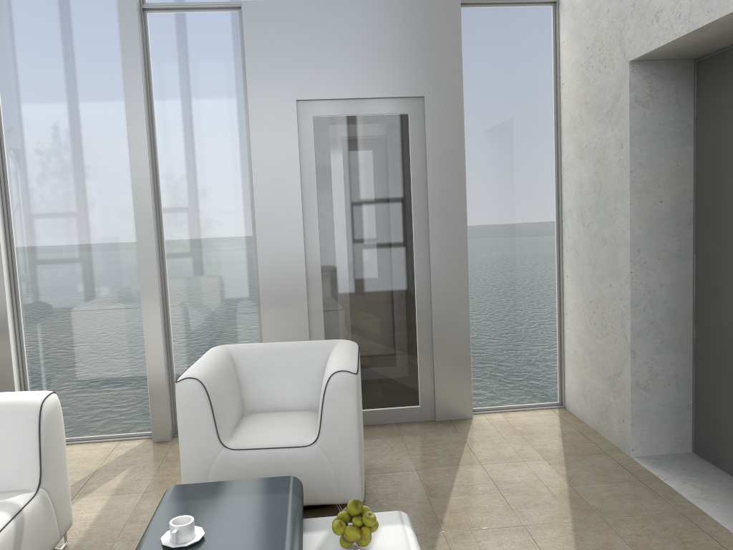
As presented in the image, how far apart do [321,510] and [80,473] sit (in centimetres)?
152

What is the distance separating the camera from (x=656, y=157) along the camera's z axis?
332cm

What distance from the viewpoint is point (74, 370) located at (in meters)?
4.06

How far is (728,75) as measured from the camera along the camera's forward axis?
3030 mm

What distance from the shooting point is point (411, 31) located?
3.94 meters

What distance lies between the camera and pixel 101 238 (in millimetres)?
3999

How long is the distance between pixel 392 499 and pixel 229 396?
0.94 meters

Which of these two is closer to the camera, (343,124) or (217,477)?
(217,477)

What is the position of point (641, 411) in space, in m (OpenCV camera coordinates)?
(1.49, 0.74, 3.44)

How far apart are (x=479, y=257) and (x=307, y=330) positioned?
124cm

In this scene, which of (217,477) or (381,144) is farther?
(381,144)

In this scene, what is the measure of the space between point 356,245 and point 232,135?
105cm

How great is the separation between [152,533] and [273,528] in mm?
393

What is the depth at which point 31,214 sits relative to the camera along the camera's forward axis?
395cm

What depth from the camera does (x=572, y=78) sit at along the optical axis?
3949 millimetres

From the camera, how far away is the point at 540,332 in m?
4.32

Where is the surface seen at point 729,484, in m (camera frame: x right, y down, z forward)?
(1.76, 1.02, 3.08)

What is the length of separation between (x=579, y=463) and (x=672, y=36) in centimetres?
217

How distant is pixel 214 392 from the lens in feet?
9.44

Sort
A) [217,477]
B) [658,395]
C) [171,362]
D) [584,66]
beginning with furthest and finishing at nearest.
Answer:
[171,362] > [584,66] > [658,395] > [217,477]

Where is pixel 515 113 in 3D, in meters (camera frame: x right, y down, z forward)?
(0.98, -1.06, 4.16)

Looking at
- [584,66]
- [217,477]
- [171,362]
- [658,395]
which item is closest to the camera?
[217,477]

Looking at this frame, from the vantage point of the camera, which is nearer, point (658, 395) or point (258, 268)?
point (658, 395)
